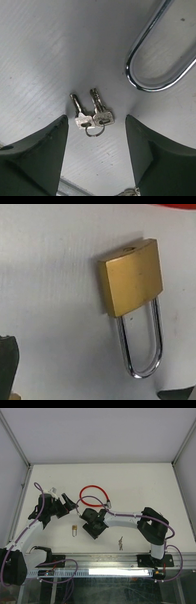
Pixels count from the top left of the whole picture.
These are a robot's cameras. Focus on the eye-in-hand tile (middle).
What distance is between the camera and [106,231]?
275 millimetres

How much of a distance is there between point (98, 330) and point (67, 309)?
0.115ft

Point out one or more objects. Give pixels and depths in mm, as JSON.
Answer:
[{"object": "large brass padlock", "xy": [130, 279], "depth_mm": 278}]

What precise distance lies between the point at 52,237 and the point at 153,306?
11.5 cm

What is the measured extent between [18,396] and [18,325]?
45 millimetres

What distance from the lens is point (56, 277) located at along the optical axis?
0.25 m

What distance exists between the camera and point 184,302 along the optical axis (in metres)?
0.35

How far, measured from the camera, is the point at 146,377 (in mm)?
335

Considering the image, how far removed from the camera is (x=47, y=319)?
0.26 m

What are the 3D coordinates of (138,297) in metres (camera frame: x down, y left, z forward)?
(-0.004, -0.031, 0.286)

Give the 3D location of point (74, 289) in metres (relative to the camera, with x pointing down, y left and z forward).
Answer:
(-0.009, 0.016, 0.265)

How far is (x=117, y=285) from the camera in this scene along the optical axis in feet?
0.90

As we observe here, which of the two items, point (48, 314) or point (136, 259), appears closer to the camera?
point (48, 314)

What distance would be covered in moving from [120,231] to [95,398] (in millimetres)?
132

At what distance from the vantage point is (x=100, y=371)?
0.30 metres

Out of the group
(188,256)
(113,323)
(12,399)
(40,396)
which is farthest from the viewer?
(188,256)

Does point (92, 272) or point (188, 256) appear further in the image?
point (188, 256)

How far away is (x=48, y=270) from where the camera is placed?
249mm
